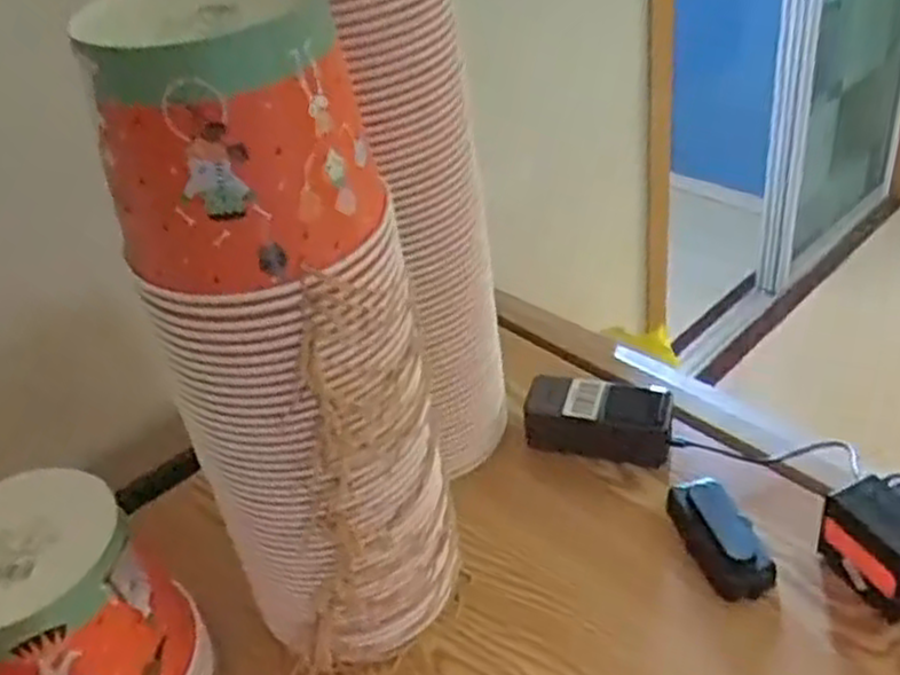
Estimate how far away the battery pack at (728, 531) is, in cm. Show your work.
Edges: (687, 482), (757, 598)
True size ≈ 10.9 cm
Size in pixels = √((757 - 687)² + (598 - 482)²) = 135 px
Focal length ≈ 880 px
Distance from the camera = focal length × true size / size in pixels = 880 × 10.9 / 135 = 71.1 cm
